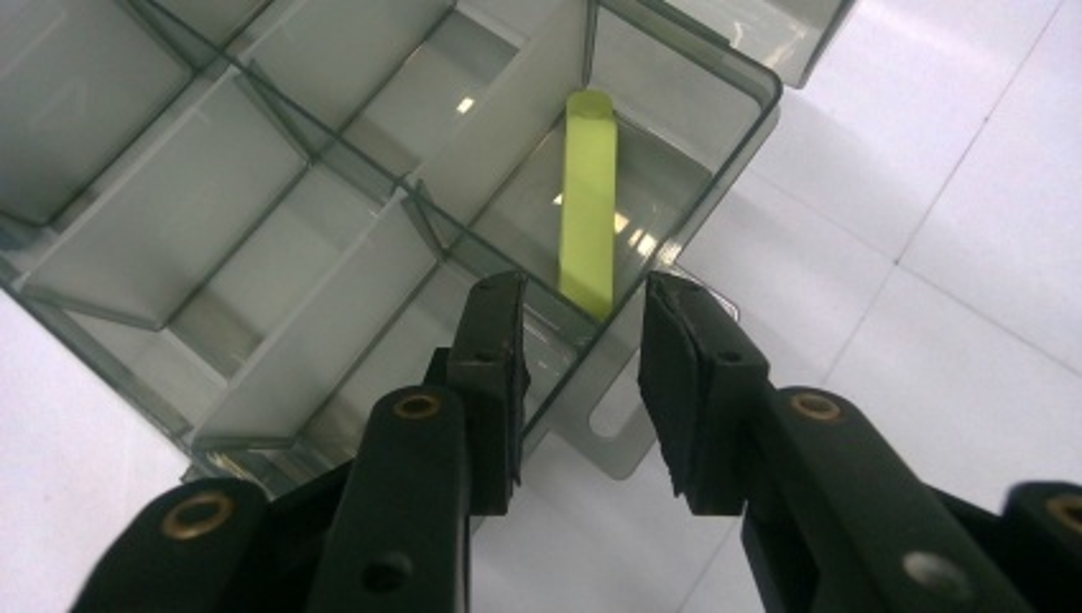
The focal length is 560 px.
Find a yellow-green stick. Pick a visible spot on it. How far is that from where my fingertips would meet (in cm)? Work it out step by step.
Where the fingertips would meet: at (583, 338), depth ≈ 11.2 cm
Yellow-green stick: at (588, 197), depth ≈ 13.8 cm
Ahead = object depth − fingertip depth = 13.8 − 11.2 = 2.6 cm
Right of the fingertips ≈ 0.3 cm
Down from the fingertips ≈ -3.3 cm
Straight-line distance = √(ahead² + right² + down²) = √(2.6² + 0.3² + (-3.3)²) = 4.2 cm
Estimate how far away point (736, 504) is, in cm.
7.4
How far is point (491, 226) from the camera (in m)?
0.15
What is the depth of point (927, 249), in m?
0.15
